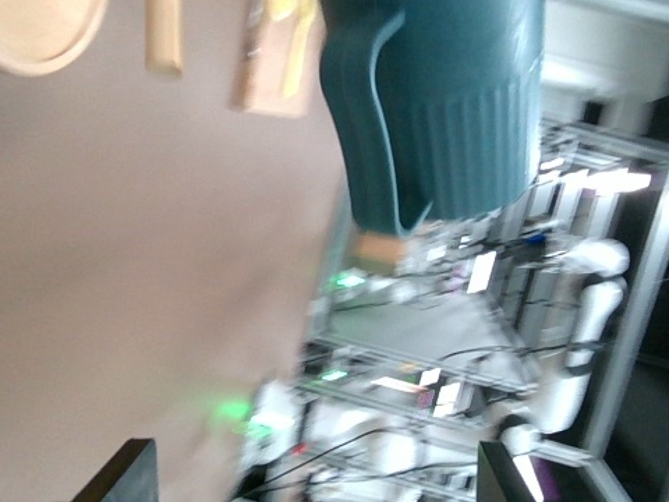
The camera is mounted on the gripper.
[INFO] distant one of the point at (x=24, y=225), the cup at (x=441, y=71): the point at (x=24, y=225)
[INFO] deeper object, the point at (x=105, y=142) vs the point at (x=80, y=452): the point at (x=80, y=452)
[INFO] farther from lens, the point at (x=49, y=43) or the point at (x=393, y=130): the point at (x=49, y=43)
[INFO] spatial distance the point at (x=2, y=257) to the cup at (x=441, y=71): 300 millimeters
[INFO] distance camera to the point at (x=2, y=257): 340 millimeters
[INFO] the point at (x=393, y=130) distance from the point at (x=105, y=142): 309 millimeters
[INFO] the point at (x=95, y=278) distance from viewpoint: 458 millimeters
